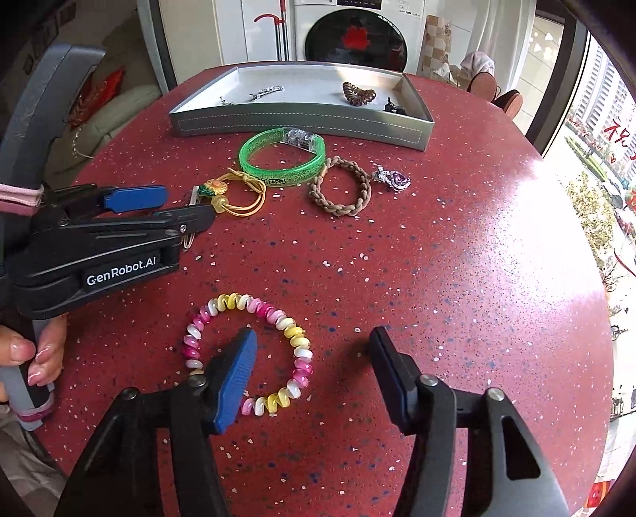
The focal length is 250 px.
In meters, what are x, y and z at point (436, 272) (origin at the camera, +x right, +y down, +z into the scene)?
(0.082, 0.001, 0.145)

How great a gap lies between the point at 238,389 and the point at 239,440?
4.5 cm

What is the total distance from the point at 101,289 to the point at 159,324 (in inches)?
2.41

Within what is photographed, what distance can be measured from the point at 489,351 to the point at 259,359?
139 mm

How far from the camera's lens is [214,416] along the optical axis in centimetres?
6.0

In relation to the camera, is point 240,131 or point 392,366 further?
point 240,131

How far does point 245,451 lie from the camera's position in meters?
0.096

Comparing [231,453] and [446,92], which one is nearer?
[231,453]

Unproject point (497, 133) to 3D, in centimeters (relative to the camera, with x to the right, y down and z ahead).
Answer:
(30.5, -22.6, 26.5)

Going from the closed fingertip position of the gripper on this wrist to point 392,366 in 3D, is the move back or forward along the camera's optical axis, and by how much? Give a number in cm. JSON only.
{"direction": "back", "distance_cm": 4.5}

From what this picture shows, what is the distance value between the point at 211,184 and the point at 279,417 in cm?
16.6

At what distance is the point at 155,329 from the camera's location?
12.7 cm

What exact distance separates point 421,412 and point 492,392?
28 millimetres

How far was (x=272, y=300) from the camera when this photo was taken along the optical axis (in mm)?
137

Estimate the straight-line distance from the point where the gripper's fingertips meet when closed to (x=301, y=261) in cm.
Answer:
4.8

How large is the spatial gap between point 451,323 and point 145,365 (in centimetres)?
18.7

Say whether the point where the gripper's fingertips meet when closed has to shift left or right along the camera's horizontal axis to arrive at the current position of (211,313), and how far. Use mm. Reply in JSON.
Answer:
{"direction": "left", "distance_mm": 57}

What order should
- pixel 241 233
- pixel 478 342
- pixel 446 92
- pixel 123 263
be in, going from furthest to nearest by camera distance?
pixel 446 92 → pixel 241 233 → pixel 478 342 → pixel 123 263

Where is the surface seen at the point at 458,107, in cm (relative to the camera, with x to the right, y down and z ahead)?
(26.2, -29.2, 30.1)

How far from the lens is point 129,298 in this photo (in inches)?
5.35

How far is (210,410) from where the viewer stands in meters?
0.062

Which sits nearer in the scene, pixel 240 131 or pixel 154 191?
pixel 154 191

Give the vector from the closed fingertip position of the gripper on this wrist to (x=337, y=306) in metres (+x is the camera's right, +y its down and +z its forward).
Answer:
(0.014, -0.017, 0.006)

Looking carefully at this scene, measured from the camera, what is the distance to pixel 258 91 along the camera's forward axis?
28.6 cm

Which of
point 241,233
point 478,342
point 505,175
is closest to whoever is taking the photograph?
point 478,342

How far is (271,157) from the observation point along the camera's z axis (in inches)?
7.92

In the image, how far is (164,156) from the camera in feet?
0.709
